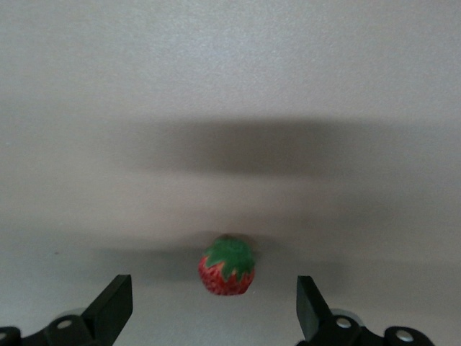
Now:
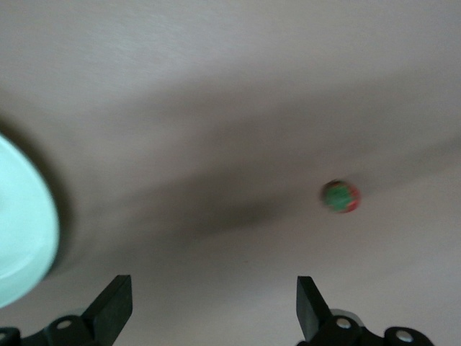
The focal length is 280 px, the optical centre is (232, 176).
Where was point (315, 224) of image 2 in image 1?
[181, 243]
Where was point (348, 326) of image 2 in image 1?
on the gripper
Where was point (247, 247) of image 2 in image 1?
[61, 230]
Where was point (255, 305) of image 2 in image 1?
hidden
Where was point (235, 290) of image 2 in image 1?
[30, 292]
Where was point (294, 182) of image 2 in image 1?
[162, 153]
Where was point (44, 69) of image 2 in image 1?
out of view
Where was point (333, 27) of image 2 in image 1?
out of view
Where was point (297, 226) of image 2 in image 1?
[151, 233]
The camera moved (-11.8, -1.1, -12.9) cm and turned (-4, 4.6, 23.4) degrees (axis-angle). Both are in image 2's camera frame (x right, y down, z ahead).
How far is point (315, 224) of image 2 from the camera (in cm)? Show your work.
In image 1: (181, 243)
Lens distortion: small
With the camera's turn undone = (181, 243) rotated by (4, -4.6, -23.4) degrees = (186, 243)
Parallax in x = 186 − 315 = -129 px
Pixels from centre = 186 − 232 = -46 px
Depth = (focal length × move right − pixels from centre × move ahead) ÷ parallax = (280 × (-11.8) − (-46) × (-12.9)) ÷ (-129) = (-3304 − 593.4) ÷ (-129) = -3897.4 ÷ (-129) = 30.2 cm
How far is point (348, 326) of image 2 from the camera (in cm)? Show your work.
In image 1: it moves with the camera, so can't triangulate
Estimated depth ≈ 10.1 cm
